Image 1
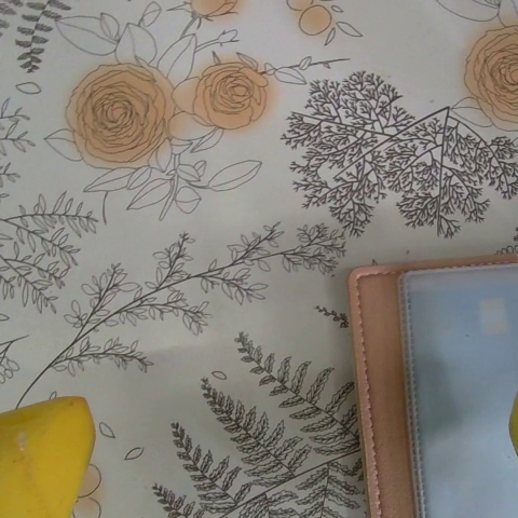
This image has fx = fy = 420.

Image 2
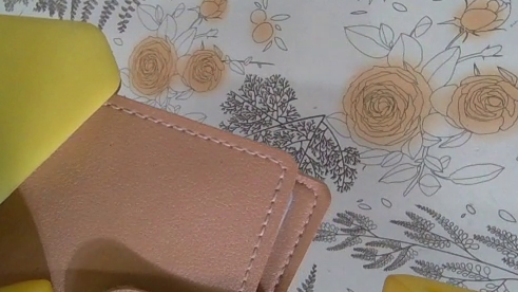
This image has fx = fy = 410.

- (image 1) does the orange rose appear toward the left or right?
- left
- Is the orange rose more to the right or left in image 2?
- right
